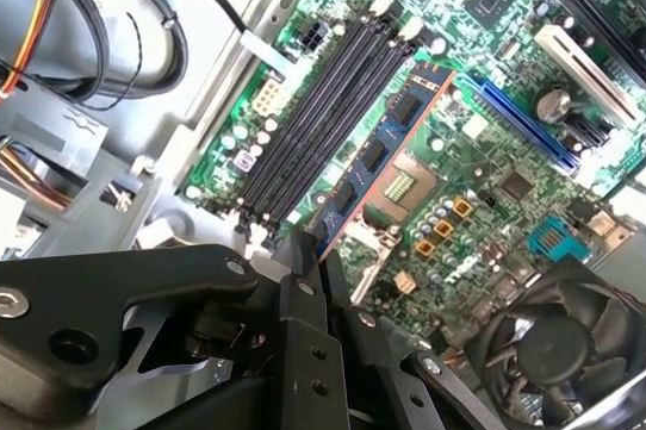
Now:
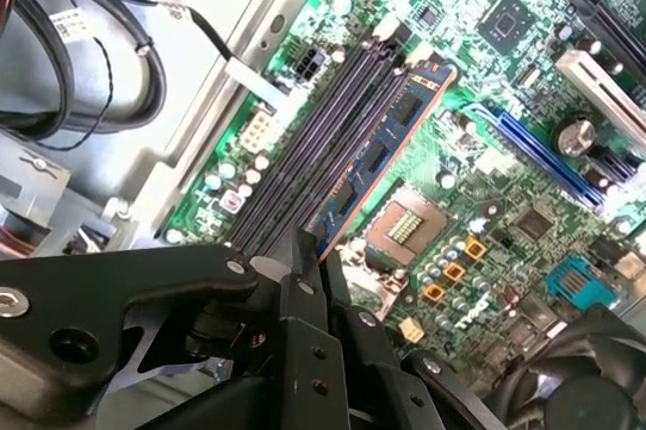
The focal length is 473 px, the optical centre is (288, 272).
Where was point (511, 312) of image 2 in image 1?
[496, 267]
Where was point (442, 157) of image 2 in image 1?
[433, 123]
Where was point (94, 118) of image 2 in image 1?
[125, 84]
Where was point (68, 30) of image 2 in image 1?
[105, 5]
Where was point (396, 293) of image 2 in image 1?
[390, 247]
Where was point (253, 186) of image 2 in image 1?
[263, 146]
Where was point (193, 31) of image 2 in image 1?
[213, 6]
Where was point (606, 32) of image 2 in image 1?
[578, 9]
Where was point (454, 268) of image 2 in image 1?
[443, 225]
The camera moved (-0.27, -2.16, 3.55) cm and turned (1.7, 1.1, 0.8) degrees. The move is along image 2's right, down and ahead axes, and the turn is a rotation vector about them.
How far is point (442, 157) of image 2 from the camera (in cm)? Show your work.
Match in image 1: (433, 123)
Lens distortion: small
Corrected for the turn = (433, 123) rotated by (-1.7, -1.1, -0.8) degrees = (420, 137)
Parallax in x = 420 − 442 = -22 px
Pixels from centre = 420 − 288 = 132 px
Depth = (focal length × move right − pixels from centre × move ahead) / parallax = (473 × (-0.27) − 132 × 3.55) / (-22) = (-127.71 − 468.6) / (-22) = -596.31 / (-22) = 27.1 cm
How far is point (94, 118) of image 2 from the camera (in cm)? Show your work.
Match in image 1: (125, 84)
Lens distortion: small
Corrected for the turn = (125, 84) rotated by (-1.7, -1.1, -0.8) degrees = (114, 101)
Parallax in x = 114 − 94 = 20 px
Pixels from centre = 114 − 288 = -174 px
Depth = (focal length × move right − pixels from centre × move ahead) / parallax = (473 × (-0.27) − (-174) × 3.55) / 20 = (-127.71 − (-617.7)) / 20 = 489.99 / 20 = 24.5 cm
